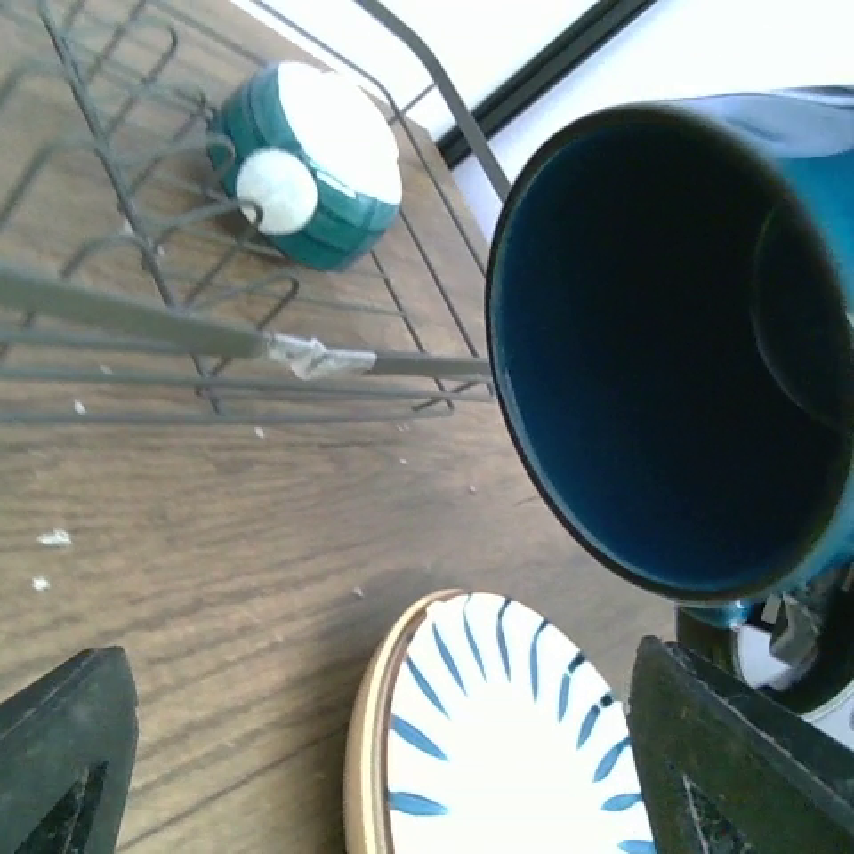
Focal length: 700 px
For the striped plate near (x=490, y=746) to end up at the dark blue mug, does it shift right or left?
A: left B: right
B: right
Based on this camera view, which vertical direction (up or down) moves the gripper away from the striped plate near (x=490, y=746)?
A: up B: down
A: up
To head to the striped plate near (x=490, y=746), should the dark blue mug move down or up in the image?
A: down B: up
A: down
quick depth q: does the striped plate near (x=490, y=746) need to go farther from the cam or closer to the cam to get to the dark blue mug?
A: closer B: farther
A: closer
